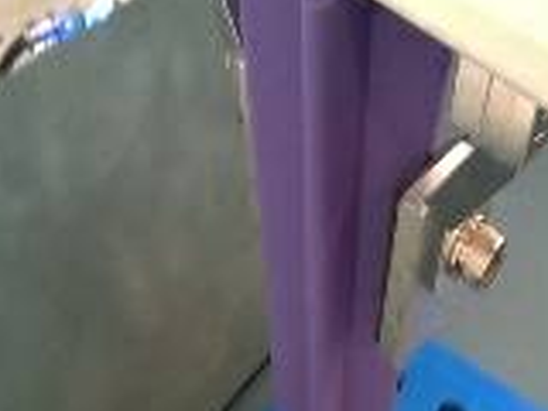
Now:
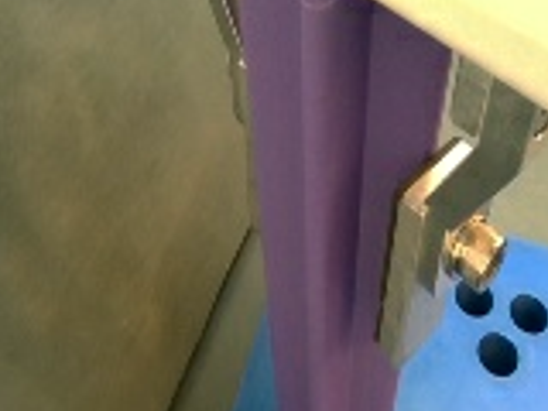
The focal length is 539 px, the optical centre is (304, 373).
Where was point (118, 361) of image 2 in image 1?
[193, 373]
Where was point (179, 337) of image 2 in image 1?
[241, 371]
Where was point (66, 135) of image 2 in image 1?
[191, 212]
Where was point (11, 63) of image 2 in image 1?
[166, 159]
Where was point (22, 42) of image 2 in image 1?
[175, 147]
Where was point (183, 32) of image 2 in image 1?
hidden
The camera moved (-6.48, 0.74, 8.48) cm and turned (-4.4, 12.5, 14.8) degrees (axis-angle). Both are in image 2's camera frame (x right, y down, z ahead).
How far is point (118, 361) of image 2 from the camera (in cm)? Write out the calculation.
Match in image 1: (193, 373)
Lens distortion: small
Without the rotation = (193, 373) rotated by (4.4, -12.5, -14.8) degrees = (62, 377)
Disparity in x = 62 - 118 = -56 px
Pixels from centre = 62 - 304 = -242 px
Depth = (focal length × move right - pixels from centre × move ahead) / disparity = (539 × (-6.48) - (-242) × 8.48) / (-56) = (-3492.72 - (-2052.16)) / (-56) = -1440.56 / (-56) = 25.7 cm
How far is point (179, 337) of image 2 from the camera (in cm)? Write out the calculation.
Match in image 1: (241, 371)
Lens distortion: small, but non-square pixels can throw off triangulation
Depth by eye ≈ 29.3 cm
